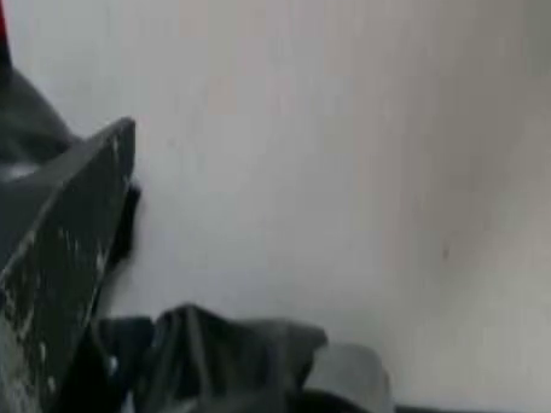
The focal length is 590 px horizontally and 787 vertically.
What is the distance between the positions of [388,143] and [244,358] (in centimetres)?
16.3

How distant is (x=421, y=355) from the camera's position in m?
0.515

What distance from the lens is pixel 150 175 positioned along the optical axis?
1.710 feet

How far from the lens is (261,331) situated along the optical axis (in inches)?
18.39

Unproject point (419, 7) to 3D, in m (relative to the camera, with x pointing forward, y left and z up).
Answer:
(0.419, -0.107, 0.110)

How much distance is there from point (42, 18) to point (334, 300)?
30.2 centimetres

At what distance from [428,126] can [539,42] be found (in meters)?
0.093

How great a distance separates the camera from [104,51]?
0.493 meters

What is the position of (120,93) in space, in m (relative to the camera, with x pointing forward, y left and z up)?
(0.502, 0.128, 0.072)

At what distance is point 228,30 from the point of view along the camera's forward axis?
0.460 metres

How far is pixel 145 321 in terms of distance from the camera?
56.3 cm

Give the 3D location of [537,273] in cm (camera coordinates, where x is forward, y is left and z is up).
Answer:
(46.4, -21.1, -4.0)

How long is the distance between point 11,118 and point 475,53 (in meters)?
0.343

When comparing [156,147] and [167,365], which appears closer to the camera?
[167,365]

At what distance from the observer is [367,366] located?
46.4cm

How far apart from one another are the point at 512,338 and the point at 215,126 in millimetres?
281

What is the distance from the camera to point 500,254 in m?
0.466

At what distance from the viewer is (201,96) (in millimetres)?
484

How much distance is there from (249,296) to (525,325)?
23.5 centimetres
